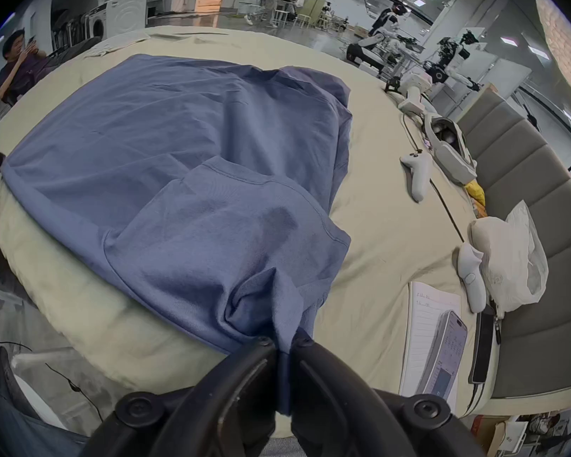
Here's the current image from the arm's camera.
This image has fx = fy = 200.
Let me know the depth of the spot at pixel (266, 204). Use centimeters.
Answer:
16.3
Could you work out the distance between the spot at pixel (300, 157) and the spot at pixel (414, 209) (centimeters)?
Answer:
21.1
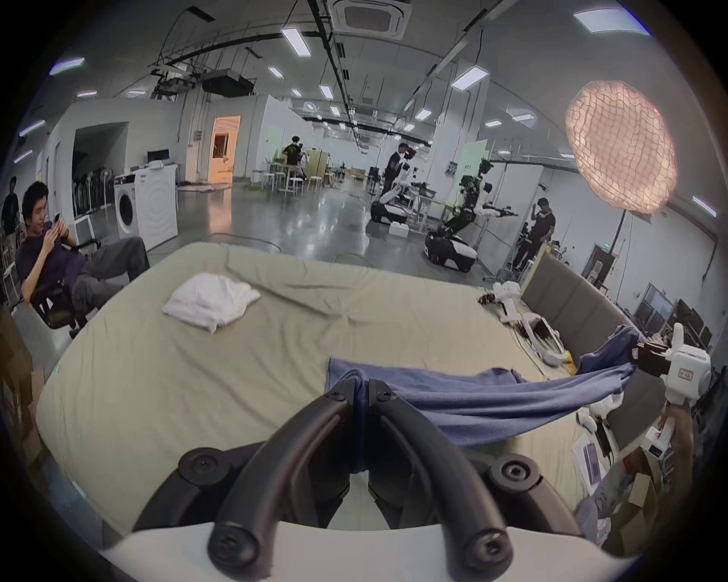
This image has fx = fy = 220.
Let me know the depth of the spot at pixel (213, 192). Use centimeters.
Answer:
400.7
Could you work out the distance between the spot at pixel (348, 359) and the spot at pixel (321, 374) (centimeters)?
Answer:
8.3
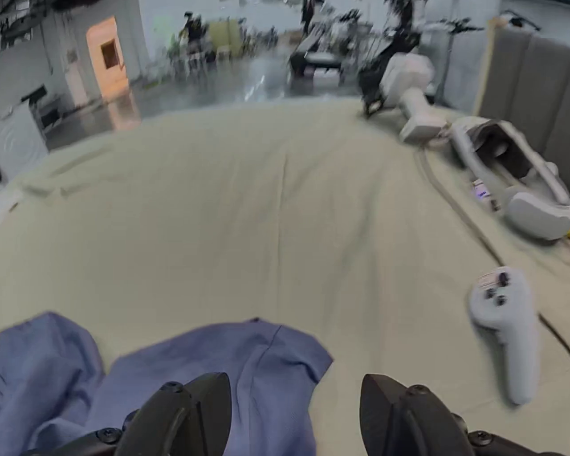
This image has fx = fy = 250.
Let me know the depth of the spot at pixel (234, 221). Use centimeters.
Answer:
28.9
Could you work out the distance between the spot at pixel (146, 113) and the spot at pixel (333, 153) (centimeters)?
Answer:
316.2
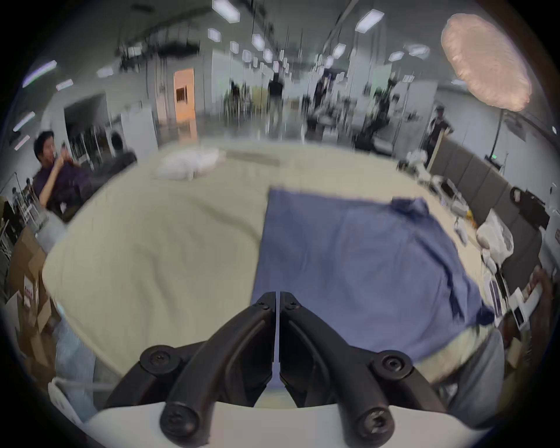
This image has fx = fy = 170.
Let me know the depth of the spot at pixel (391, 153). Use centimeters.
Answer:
213.6
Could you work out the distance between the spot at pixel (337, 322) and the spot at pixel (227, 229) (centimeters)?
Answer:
27.1
